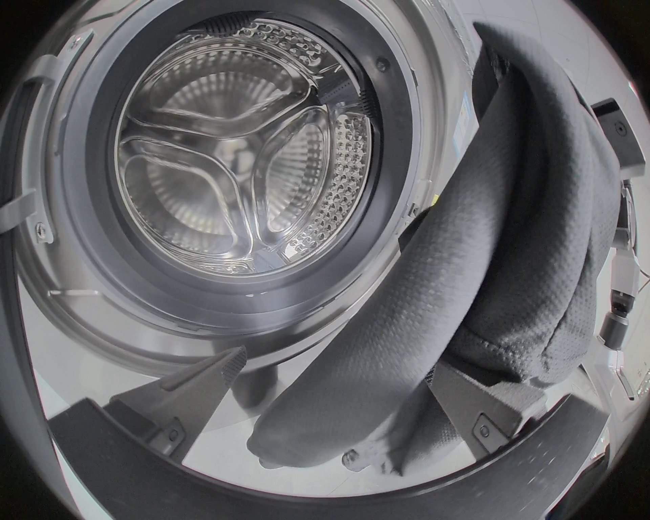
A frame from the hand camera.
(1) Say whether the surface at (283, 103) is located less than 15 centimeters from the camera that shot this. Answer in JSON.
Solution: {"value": false}
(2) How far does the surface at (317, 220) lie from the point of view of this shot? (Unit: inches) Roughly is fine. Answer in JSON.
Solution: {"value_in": 18}
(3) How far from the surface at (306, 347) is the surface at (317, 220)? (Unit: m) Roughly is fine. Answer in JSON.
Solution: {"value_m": 0.32}
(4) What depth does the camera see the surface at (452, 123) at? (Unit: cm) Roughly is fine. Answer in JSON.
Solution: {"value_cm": 20}
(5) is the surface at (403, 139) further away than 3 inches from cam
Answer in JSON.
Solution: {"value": true}
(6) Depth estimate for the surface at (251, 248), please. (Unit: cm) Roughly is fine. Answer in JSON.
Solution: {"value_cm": 45}
